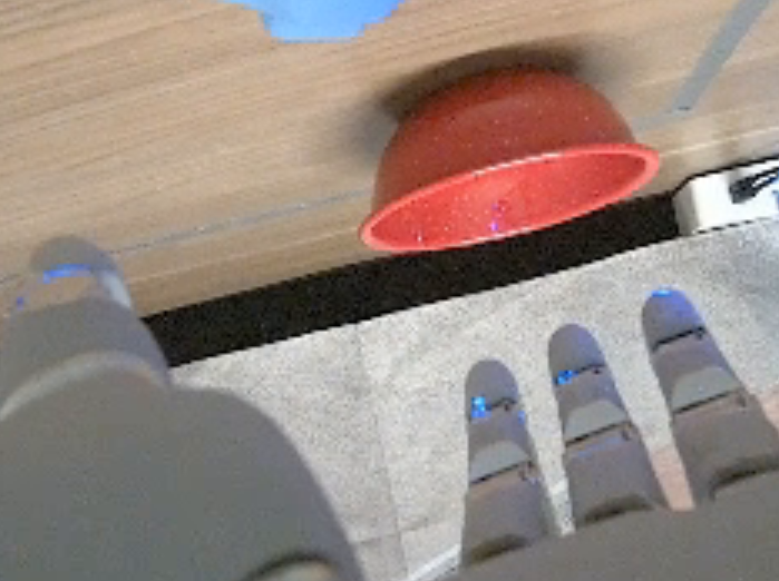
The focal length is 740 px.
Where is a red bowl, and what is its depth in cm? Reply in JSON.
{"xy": [509, 155], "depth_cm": 32.4}
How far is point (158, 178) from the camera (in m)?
0.411
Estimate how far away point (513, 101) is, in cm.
34.1
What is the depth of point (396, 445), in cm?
71.8
